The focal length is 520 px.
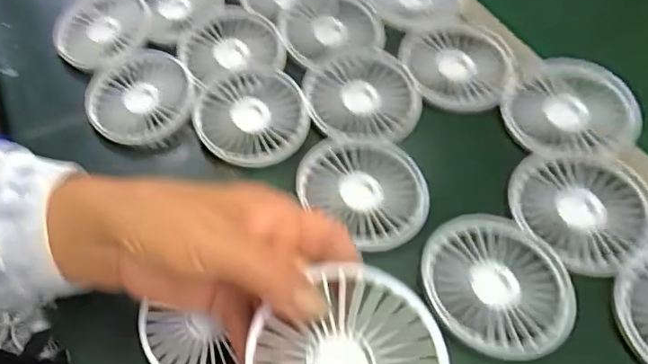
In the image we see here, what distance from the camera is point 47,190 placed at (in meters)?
0.260

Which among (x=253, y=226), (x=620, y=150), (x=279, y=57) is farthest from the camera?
(x=279, y=57)

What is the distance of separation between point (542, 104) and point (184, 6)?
311 mm

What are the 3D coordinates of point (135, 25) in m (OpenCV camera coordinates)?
(-0.169, -0.138, 0.448)

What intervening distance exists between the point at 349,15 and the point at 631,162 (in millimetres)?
240

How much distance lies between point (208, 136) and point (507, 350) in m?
0.248

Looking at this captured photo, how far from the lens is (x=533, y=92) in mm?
449

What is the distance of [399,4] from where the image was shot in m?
0.491

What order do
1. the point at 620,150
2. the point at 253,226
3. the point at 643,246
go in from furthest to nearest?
the point at 620,150 → the point at 643,246 → the point at 253,226

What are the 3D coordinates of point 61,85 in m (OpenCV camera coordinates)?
(-0.221, -0.081, 0.410)

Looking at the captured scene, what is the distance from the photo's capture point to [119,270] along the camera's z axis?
0.242m

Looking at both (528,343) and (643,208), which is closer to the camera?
(528,343)

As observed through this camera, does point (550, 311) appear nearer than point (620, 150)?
Yes

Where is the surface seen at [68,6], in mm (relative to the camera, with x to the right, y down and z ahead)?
(-245, -168, 473)

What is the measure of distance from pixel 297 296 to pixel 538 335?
174mm

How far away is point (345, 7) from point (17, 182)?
322 mm

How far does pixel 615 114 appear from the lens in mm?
428

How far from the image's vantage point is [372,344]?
230 mm

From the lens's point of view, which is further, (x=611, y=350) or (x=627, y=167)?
(x=627, y=167)

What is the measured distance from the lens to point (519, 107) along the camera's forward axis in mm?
446

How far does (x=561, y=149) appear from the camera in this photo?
0.406m

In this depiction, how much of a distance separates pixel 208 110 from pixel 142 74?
74 mm

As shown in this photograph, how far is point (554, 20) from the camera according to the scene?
0.592 meters
